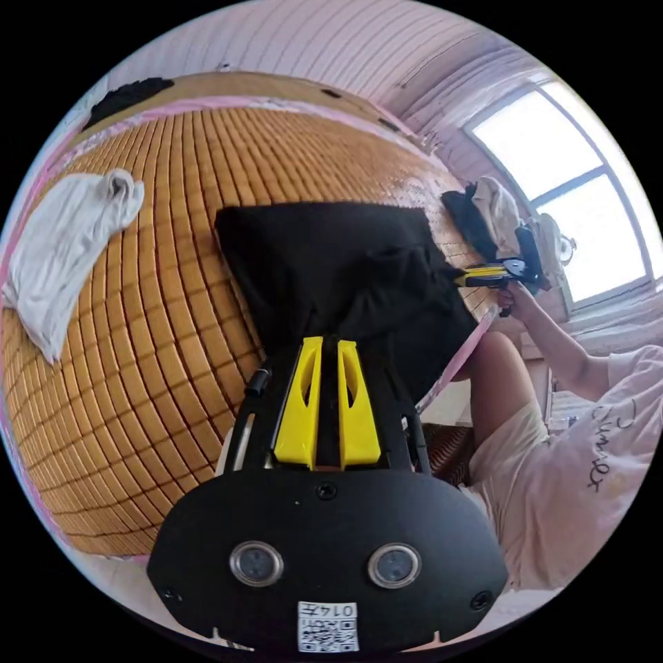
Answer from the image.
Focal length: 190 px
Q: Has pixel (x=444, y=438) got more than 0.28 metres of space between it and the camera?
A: Yes
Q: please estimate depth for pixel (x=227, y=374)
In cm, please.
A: I'd say 21.0 centimetres.
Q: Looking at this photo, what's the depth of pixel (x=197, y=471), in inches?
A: The camera is 6.5 inches from pixel (x=197, y=471).
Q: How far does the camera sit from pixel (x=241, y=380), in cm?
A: The depth is 21.5 centimetres.
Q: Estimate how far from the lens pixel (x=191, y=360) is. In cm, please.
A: Its depth is about 19.3 centimetres.
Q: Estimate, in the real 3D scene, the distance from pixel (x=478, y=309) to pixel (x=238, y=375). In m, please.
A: approx 0.799 metres
